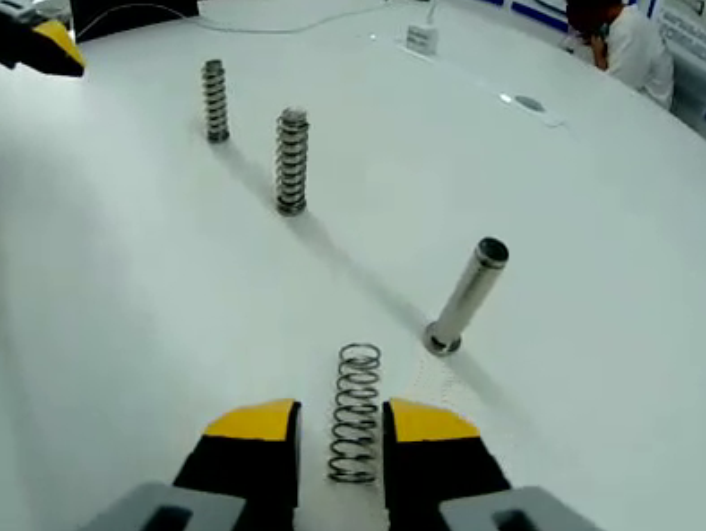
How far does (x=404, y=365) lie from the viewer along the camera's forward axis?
148 mm

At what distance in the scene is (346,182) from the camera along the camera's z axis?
0.224 meters

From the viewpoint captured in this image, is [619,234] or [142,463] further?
[619,234]

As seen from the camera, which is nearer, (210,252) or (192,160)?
(210,252)

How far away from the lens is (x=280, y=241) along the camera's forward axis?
0.184 meters

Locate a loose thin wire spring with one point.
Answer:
(353, 406)

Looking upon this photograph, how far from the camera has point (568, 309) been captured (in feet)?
0.582

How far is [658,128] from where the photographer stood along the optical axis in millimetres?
474

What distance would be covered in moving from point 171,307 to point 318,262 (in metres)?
0.071

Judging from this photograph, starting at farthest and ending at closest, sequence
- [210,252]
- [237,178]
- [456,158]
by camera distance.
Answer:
[456,158] > [237,178] > [210,252]

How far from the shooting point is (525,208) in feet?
0.759

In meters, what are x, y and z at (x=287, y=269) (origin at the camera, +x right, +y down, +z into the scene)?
(-0.030, 0.002, 0.173)

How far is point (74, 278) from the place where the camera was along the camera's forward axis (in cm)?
14.7

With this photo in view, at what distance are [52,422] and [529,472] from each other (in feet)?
0.603

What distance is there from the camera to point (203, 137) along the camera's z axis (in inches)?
9.48

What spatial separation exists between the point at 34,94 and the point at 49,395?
384mm

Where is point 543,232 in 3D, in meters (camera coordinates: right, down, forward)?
(0.122, -0.019, 0.218)

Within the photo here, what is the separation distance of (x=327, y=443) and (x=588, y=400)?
0.388ft
